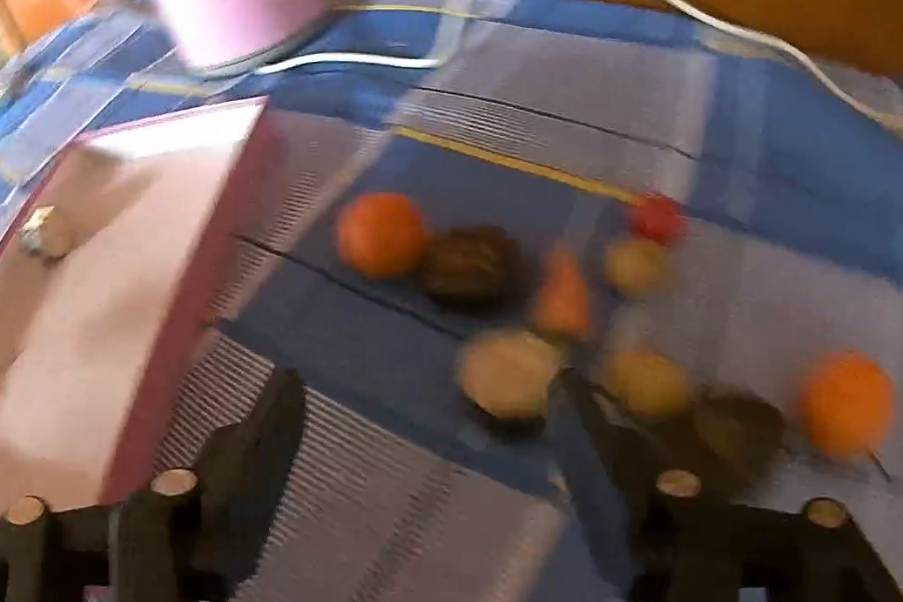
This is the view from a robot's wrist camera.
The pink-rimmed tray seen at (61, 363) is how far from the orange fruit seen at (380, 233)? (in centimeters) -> about 19.2cm
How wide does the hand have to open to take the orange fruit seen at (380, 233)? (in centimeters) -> about 4.1cm
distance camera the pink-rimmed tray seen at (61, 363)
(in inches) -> about 9.3in
